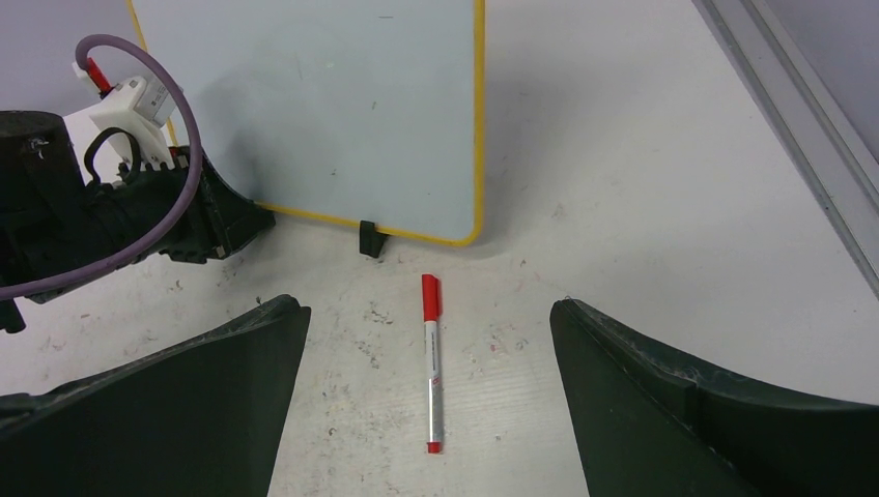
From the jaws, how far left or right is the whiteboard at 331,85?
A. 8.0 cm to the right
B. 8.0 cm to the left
B
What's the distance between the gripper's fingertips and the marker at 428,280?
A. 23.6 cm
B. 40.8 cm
A
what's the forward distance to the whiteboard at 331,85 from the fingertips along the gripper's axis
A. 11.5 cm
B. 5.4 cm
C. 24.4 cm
C
